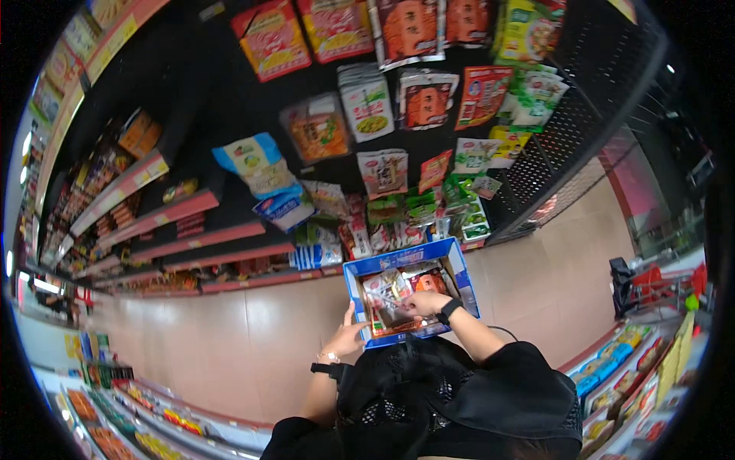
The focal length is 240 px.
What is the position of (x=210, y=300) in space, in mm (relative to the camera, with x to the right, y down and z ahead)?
(-1067, 494, 1343)

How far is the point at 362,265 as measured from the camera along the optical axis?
65.0 cm

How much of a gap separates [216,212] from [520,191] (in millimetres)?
1148

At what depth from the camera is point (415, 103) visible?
0.481 m

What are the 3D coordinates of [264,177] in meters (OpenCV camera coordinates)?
(-0.228, -0.121, 0.505)

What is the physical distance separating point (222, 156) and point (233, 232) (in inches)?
11.72

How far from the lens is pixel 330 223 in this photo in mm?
1190

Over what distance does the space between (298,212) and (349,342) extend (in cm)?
48.7

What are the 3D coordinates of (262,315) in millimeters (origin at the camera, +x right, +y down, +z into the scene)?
(-613, 517, 1272)

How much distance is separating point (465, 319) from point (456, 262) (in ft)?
0.738

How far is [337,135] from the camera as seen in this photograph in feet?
1.733

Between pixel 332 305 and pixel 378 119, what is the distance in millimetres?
978

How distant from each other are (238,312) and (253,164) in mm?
1230

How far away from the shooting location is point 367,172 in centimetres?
68.4

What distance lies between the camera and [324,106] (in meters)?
0.449

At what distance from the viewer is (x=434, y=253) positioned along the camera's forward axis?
64.4 cm

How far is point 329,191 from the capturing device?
65.1cm

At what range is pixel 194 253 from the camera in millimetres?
981
